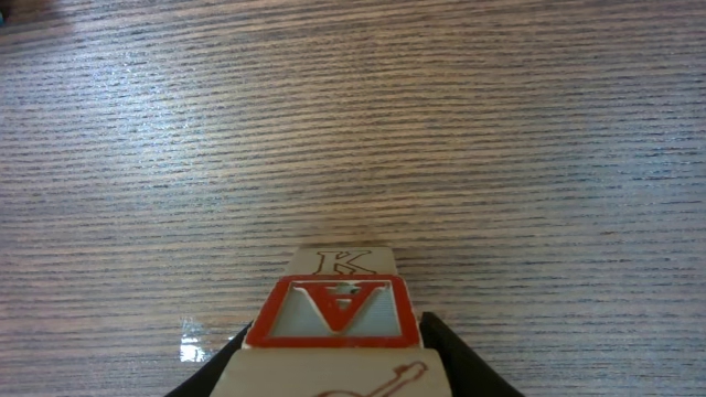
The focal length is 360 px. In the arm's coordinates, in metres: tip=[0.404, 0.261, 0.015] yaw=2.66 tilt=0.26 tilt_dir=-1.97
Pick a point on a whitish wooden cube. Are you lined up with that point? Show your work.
Whitish wooden cube: pixel (268, 373)
Spot straight below the gripper: (350, 290)
Offset right in the picture ≈ -0.011 m
Offset up in the picture ≈ 0.016 m, ignoring height (the point only appears below the landing spot because of the viewpoint)
Picture right, in the arm's axes = (cos(yaw), sin(yaw)) = (cos(2.66), sin(2.66)) = (-0.886, 0.463)
Picture up, in the arm's axes = (-sin(yaw), cos(yaw)) = (-0.463, -0.886)
Move = offset right · picture right + offset up · picture up = -0.011 · (-0.886, 0.463) + 0.016 · (-0.463, -0.886) = (0.002, -0.019) m
New position = tip + move = (0.404, 0.261) + (0.002, -0.019) = (0.406, 0.242) m
Distance to move = √(0.002² + (-0.019)²) = 0.019 m
Lined up (within 0.02 m)? 0.019 < 0.02, so yes
